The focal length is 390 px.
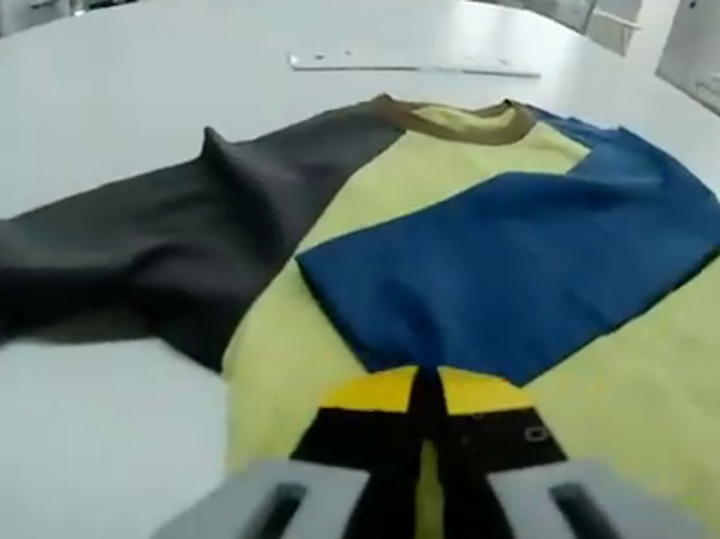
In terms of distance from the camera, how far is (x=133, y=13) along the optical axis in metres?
0.55

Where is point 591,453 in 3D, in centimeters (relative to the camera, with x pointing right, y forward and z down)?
(7.7, 10.9, 6.9)

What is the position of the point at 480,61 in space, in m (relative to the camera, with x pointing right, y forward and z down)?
(0.140, 0.400, -0.246)

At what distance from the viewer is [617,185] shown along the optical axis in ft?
0.69

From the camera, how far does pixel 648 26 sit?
8.631 ft

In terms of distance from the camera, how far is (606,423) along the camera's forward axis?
11.7cm

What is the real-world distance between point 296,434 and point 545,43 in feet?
2.39

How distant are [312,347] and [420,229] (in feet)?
0.25

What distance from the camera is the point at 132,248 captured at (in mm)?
145

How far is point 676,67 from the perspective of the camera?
3.13 metres

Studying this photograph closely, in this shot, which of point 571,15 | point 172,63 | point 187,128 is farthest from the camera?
point 571,15

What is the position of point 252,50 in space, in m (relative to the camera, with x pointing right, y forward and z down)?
(-0.127, 0.366, -0.230)

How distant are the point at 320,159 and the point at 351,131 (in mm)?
40

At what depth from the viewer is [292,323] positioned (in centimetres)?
14.2

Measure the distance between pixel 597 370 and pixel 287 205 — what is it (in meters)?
0.15

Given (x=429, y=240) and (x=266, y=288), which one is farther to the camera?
(x=429, y=240)

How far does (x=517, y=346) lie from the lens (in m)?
0.14

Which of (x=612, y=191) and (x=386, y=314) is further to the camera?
(x=612, y=191)

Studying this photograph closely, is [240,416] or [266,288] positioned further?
[266,288]

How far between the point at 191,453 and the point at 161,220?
110 mm

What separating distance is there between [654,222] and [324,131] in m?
0.23

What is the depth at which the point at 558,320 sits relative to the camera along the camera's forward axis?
0.15m

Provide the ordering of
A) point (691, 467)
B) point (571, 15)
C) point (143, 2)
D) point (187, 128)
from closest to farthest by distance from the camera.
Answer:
1. point (691, 467)
2. point (187, 128)
3. point (143, 2)
4. point (571, 15)
